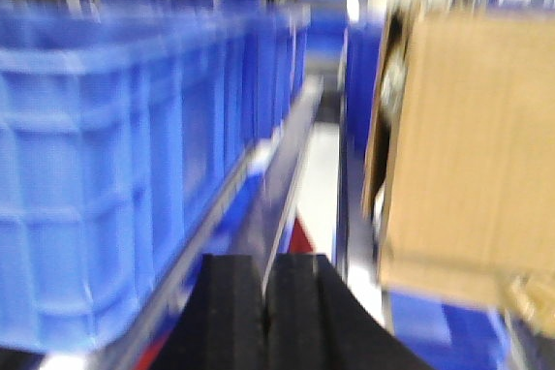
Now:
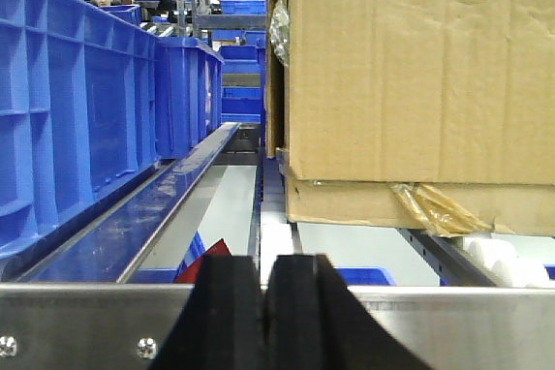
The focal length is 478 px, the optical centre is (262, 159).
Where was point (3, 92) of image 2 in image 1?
[108, 181]
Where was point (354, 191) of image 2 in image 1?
[456, 266]
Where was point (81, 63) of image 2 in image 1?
[177, 108]
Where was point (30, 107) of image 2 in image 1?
[132, 182]
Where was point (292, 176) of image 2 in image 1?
[387, 242]
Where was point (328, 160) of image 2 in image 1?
[431, 234]
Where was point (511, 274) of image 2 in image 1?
out of view
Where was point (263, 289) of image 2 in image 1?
on the gripper
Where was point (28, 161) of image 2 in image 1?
[129, 236]
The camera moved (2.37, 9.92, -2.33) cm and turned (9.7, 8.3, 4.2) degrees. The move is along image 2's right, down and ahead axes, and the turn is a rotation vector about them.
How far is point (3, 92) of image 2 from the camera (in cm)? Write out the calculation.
In image 1: (108, 181)
Lens distortion: small
Corrected for the turn = (108, 181) rotated by (-9.7, -8.3, -4.2) degrees = (27, 283)
Disparity in y = 283 − 92 = 191 px
Pixels from centre = 283 − 159 = 124 px
Depth = (focal length × move down − pixels from centre × move ahead) / disparity = (478 × 9.92 − 124 × (-2.33)) / 191 = (4741.76 − (-288.92)) / 191 = 5030.68 / 191 = 26.3 cm
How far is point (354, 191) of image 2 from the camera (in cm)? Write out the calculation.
In image 1: (456, 266)
Lens distortion: small
Corrected for the turn = (456, 266) rotated by (-9.7, -8.3, -4.2) degrees = (397, 335)
Disparity in y = 335 − 191 = 144 px
Pixels from centre = 335 − 159 = 176 px
Depth = (focal length × move down − pixels from centre × move ahead) / disparity = (478 × 9.92 − 176 × (-2.33)) / 144 = (4741.76 − (-410.08)) / 144 = 5151.84 / 144 = 35.8 cm
